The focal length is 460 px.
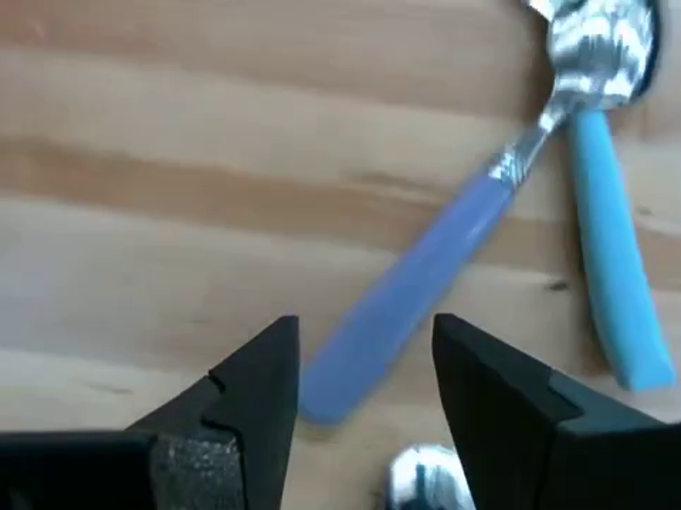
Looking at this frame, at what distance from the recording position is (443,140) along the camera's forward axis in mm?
143

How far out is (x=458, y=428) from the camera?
0.294 feet

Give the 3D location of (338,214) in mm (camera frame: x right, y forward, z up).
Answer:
(-1, 140, 12)

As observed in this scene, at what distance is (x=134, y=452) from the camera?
0.03m

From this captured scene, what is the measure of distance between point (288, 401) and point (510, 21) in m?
0.13

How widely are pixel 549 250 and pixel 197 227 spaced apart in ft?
0.35

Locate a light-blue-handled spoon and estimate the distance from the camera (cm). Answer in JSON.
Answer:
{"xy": [607, 269], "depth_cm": 13.7}

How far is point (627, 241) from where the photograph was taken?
13.7 centimetres

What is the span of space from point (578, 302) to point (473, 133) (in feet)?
0.20

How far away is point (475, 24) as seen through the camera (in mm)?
145

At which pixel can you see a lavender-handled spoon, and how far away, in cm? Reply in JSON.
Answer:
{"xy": [432, 269], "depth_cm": 13.8}

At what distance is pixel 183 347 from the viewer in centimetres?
13.6

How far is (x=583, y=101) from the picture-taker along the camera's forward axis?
14.2 cm

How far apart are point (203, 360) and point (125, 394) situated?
0.03 m

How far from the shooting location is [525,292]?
0.14 meters

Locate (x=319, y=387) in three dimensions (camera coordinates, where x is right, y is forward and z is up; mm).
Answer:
(-6, 136, -39)
